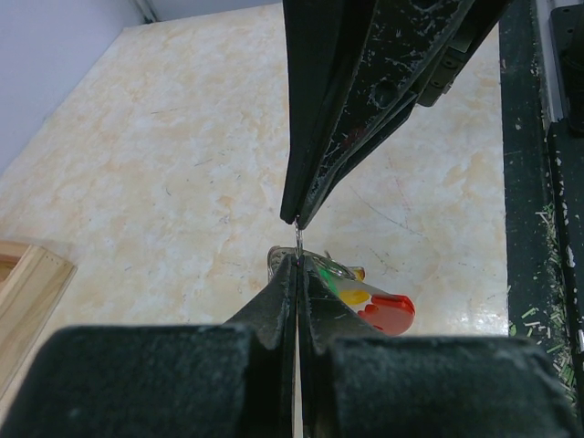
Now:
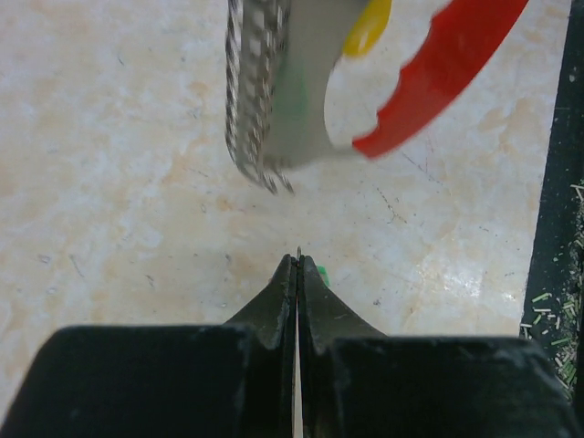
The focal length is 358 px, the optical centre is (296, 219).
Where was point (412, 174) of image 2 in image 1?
[396, 232]
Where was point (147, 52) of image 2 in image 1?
[186, 182]
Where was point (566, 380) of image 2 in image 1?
[567, 382]
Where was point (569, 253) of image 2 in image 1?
[546, 270]
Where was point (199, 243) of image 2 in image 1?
hidden
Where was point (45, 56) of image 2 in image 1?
[117, 201]
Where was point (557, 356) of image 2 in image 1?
[554, 362]
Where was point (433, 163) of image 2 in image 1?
[412, 220]
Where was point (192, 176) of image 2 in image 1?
[229, 267]
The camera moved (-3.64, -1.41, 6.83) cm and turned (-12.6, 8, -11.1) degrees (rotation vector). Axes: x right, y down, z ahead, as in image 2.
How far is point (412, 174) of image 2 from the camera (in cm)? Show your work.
Same point in image 1: (396, 232)
Lens distortion: small
Without the rotation = (396, 232) rotated by (12.6, -8, 11.1) degrees = (348, 168)
Disparity in x = 348 − 412 = -64 px
Pixels from centre = 348 − 296 = 52 px
Depth = (focal length × move right − pixels from centre × move ahead) ÷ disparity = (358 × (-3.64) − 52 × 6.83) ÷ (-64) = (-1303.12 − 355.16) ÷ (-64) = -1658.28 ÷ (-64) = 25.9 cm
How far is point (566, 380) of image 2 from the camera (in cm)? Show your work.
Same point in image 1: (567, 382)
Lens distortion: small
Without the rotation = (567, 382) rotated by (12.6, -8, 11.1) degrees = (456, 322)
Disparity in x = 456 − 566 = -110 px
Pixels from centre = 456 − 296 = 160 px
Depth = (focal length × move right − pixels from centre × move ahead) ÷ disparity = (358 × (-3.64) − 160 × 6.83) ÷ (-110) = (-1303.12 − 1092.8) ÷ (-110) = -2395.92 ÷ (-110) = 21.8 cm
